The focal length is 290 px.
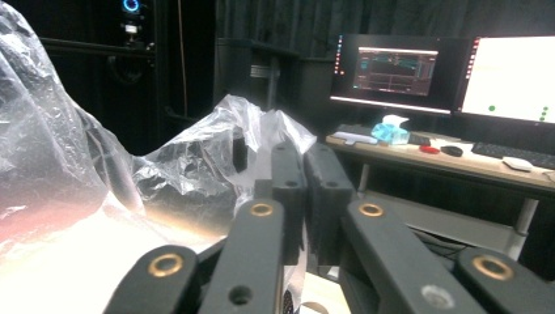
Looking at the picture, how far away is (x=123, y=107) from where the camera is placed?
1460 millimetres

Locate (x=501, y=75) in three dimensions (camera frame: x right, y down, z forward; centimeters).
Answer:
(97.2, -35.3, 122.0)

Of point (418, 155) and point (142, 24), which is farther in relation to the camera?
point (142, 24)

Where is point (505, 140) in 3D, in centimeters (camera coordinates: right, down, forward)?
(110.8, -7.9, 136.6)

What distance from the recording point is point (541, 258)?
1489 millimetres

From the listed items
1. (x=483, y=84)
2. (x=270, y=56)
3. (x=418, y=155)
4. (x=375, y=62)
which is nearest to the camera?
(x=418, y=155)

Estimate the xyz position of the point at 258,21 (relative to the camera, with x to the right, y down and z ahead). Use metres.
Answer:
(-0.133, -0.975, 2.044)

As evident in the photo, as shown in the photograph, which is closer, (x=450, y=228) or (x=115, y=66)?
(x=115, y=66)

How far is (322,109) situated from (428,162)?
3.358 feet

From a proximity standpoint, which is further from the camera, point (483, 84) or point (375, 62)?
point (375, 62)

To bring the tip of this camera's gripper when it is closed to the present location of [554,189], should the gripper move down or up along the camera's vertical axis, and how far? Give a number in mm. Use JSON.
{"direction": "down", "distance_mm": 94}

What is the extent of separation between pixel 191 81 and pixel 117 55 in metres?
0.339

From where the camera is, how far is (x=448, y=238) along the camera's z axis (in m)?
1.521

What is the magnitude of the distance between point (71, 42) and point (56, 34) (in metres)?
0.138

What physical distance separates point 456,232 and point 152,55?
5.827 ft

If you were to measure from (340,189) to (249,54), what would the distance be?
1.529m

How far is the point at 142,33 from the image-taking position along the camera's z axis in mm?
1320

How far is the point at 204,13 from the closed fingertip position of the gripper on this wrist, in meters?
1.401

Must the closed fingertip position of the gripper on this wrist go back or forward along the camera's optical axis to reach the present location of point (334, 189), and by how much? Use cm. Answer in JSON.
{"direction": "back", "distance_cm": 3.7}

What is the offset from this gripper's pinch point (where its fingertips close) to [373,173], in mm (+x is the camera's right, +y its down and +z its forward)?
(541, 87, 1505)

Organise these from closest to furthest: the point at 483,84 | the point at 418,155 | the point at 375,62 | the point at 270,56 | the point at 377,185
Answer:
1. the point at 418,155
2. the point at 483,84
3. the point at 375,62
4. the point at 377,185
5. the point at 270,56

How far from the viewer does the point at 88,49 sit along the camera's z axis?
1.166 m

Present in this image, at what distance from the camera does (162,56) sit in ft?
4.513

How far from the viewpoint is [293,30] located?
76.64 inches

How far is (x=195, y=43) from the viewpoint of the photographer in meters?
1.353

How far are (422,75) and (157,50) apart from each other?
1272 millimetres

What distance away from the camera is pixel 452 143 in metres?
1.307
